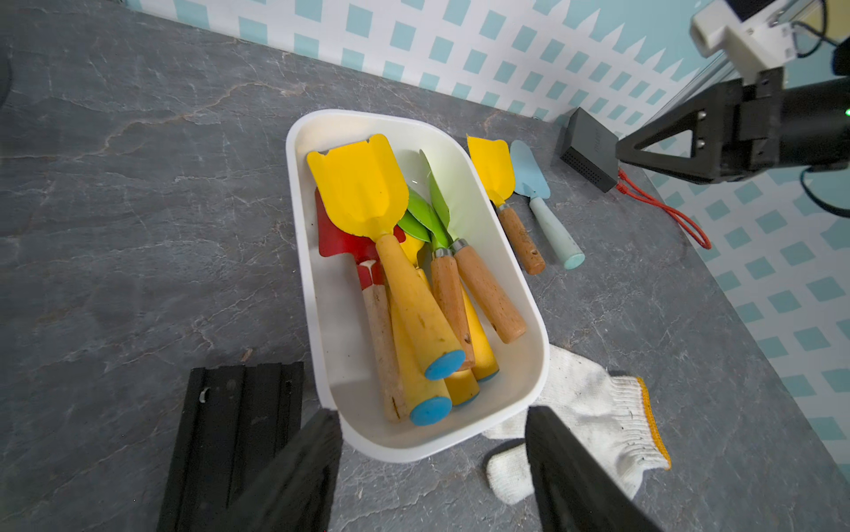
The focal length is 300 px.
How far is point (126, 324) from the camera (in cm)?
18.0
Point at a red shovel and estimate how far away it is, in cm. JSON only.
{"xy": [338, 242], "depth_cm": 23.0}
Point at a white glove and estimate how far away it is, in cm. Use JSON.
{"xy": [600, 405], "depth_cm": 28.2}
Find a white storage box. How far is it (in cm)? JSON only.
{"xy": [341, 340], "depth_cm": 22.5}
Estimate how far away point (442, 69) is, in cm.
46.1
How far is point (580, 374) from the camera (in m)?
0.293
